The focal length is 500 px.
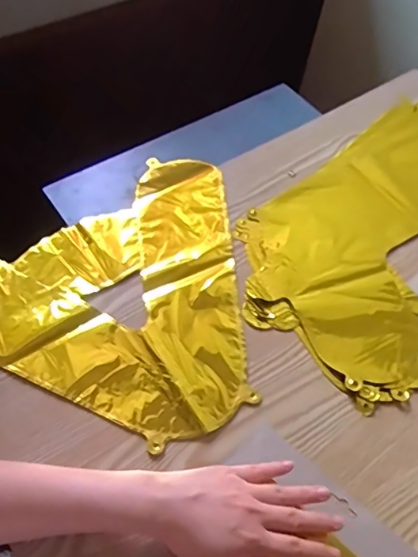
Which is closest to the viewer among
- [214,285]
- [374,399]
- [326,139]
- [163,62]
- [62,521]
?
[62,521]

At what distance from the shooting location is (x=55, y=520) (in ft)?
1.149

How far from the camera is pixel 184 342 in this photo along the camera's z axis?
50.8cm

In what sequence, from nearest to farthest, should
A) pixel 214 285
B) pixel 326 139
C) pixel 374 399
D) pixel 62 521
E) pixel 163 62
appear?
1. pixel 62 521
2. pixel 374 399
3. pixel 214 285
4. pixel 326 139
5. pixel 163 62

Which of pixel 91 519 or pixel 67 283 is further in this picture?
pixel 67 283

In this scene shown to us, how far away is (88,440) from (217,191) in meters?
0.345

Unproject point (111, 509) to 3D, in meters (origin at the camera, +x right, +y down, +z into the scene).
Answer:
(-0.074, 0.175, 0.356)

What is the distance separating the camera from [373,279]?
585 mm

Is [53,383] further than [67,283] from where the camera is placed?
No

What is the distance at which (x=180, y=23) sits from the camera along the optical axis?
3.465 ft

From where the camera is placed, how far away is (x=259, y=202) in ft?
2.086

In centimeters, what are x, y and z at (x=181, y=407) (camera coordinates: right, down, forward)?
(-2.7, 12.4, 46.8)

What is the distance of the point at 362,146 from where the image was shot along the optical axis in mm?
706

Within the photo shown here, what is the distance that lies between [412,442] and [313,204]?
29.9 centimetres

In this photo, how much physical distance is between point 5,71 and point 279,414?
75.3 cm

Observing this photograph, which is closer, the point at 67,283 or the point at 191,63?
the point at 67,283

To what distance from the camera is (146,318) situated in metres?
0.523

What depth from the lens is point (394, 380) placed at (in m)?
0.510

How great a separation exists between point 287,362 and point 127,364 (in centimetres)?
16.3

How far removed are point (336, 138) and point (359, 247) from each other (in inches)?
7.14

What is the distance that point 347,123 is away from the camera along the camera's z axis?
732 millimetres

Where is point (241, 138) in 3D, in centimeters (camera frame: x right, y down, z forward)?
(4.3, -20.3, 78.6)

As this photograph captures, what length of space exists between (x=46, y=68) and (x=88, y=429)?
74.3cm
